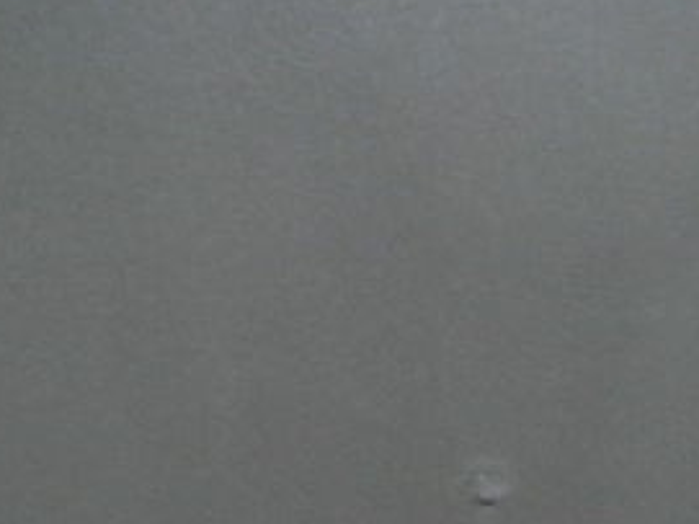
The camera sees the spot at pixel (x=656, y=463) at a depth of 17.6 cm.
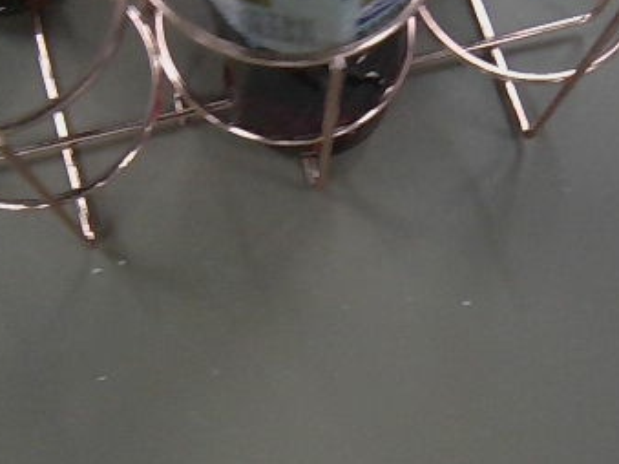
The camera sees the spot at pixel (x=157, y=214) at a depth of 31.6 cm.
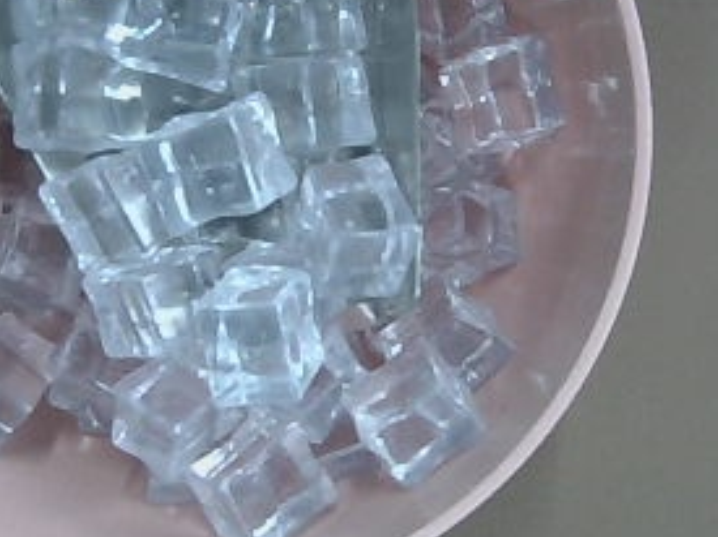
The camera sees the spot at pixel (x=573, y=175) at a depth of 28.5 cm.
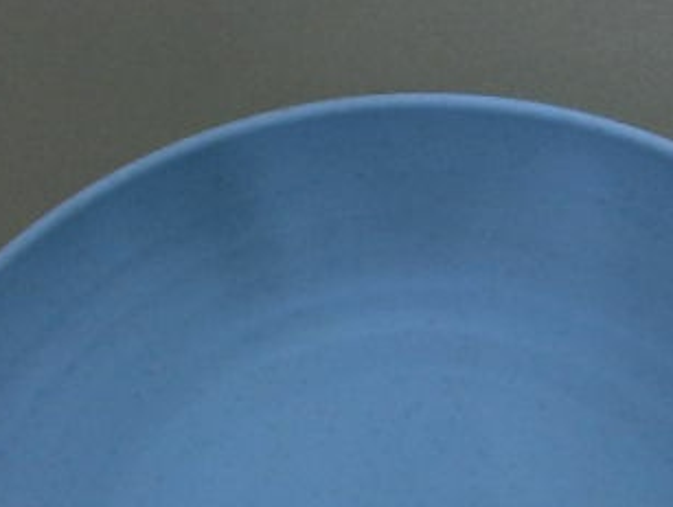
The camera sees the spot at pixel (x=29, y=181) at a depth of 22.4 cm.
